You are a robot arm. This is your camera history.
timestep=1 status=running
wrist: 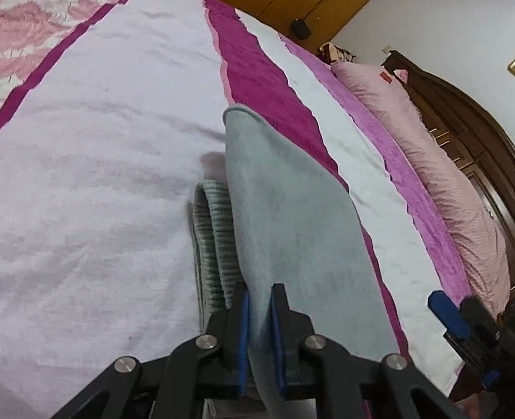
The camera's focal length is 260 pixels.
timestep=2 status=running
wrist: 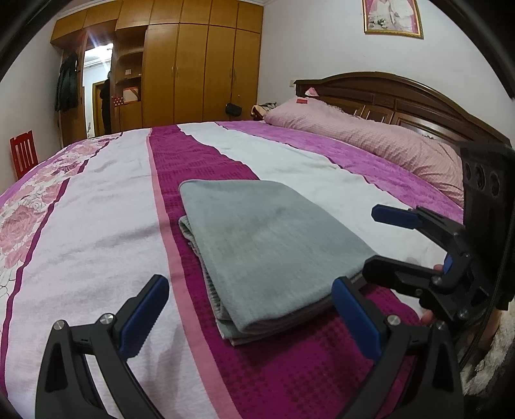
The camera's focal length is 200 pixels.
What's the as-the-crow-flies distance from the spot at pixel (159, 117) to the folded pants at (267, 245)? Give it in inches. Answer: 106.6
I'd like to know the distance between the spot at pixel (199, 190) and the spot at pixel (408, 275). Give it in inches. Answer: 8.1
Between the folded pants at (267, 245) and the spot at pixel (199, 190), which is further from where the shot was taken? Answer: spot at pixel (199, 190)
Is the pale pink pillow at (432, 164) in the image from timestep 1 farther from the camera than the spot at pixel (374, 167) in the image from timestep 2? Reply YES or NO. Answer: YES
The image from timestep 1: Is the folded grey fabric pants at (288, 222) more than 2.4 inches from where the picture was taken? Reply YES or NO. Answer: YES
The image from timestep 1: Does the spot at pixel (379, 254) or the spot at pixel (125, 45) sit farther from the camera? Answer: spot at pixel (379, 254)
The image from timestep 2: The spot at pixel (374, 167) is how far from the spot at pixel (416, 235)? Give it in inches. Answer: 16.5
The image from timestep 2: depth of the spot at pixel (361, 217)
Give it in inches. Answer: 10.8
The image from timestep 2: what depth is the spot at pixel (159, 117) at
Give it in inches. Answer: 84.8
